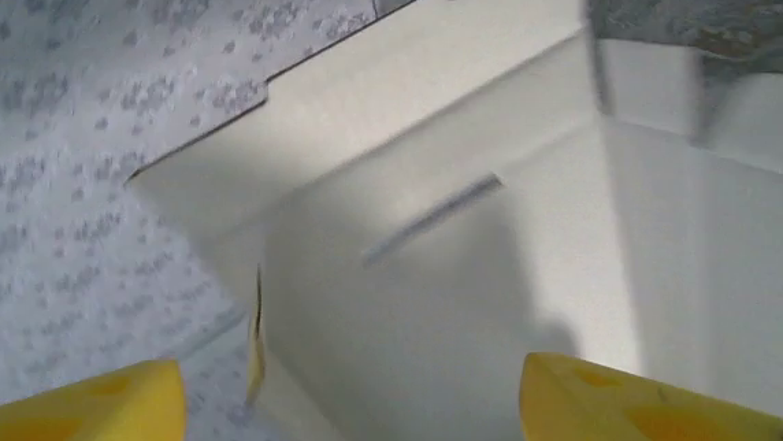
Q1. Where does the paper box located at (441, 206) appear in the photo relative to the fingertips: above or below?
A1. Above.

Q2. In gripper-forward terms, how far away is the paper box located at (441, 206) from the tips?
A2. 8.1 cm.

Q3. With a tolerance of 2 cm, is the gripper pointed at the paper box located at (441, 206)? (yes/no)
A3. No.

